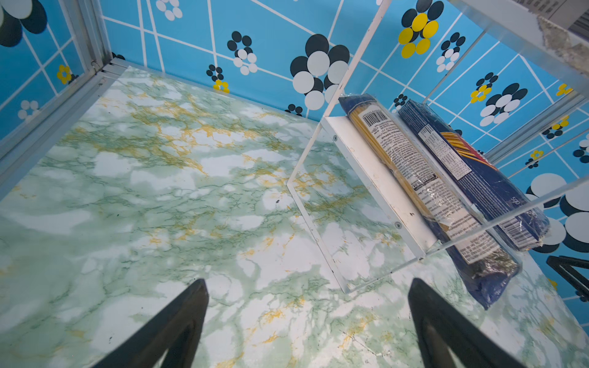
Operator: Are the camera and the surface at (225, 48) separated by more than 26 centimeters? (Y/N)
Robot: Y
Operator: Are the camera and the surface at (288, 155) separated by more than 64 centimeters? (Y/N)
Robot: N
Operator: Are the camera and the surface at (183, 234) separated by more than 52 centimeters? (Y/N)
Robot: N
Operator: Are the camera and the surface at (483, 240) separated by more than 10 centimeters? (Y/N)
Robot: Y
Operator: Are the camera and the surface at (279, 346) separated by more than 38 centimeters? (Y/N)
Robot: N
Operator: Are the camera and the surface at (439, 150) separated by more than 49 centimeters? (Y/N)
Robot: N
